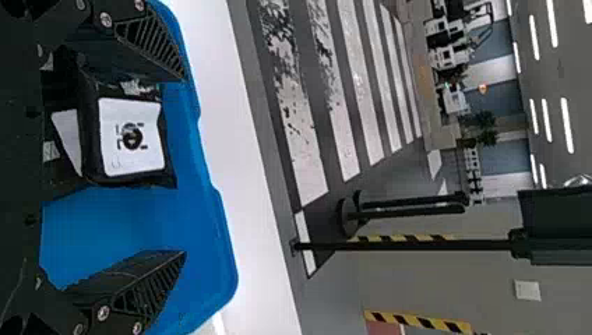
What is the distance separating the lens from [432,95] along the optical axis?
7075 millimetres

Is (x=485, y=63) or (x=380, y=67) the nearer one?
(x=380, y=67)

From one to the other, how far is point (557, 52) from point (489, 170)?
6.668 meters

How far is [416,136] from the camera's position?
220.14 inches

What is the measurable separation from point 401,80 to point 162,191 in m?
5.354

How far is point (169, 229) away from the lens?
343 mm

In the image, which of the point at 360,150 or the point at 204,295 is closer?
the point at 204,295

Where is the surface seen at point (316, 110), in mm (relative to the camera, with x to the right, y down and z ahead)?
(155, -433, 2363)

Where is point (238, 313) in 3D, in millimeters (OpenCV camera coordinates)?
(-83, 210, 428)

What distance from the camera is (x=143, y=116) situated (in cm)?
27.8

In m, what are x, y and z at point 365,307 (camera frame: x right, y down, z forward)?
(0.580, 1.197, 2.539)

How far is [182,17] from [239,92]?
0.442ft

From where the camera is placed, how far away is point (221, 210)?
1.084ft

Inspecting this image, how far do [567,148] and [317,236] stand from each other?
743.7 cm

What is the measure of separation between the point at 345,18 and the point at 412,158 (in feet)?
8.894

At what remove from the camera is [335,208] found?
241.5 cm

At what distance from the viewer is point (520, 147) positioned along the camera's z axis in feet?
37.655

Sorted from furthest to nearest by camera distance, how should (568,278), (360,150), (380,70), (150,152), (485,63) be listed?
(485,63), (380,70), (360,150), (568,278), (150,152)

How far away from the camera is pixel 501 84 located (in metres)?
11.471

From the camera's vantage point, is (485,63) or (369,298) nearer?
(369,298)

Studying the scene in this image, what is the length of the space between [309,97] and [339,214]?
96.3cm

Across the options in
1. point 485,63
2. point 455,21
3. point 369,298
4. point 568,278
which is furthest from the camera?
point 485,63

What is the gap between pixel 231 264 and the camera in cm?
33.0
